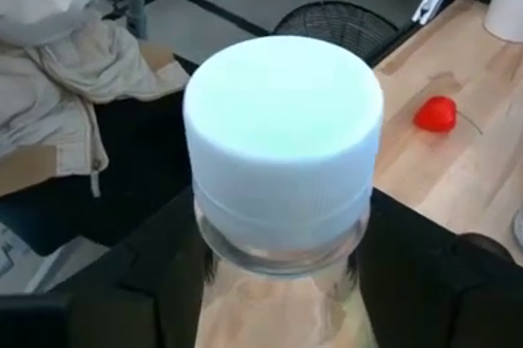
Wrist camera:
(1) Camera distance of the white cap @ (283, 95)?
[1] 14.3cm
[2] 3.4cm
[3] 29.3cm
[4] 7.0cm
Solution: [4] 7.0cm
(2) How wide do my fingers need to spread to hold the white cap @ (283, 95)?
[1] 3.0cm
[2] 5.7cm
[3] 1.6cm
[4] 0.8cm
Solution: [1] 3.0cm
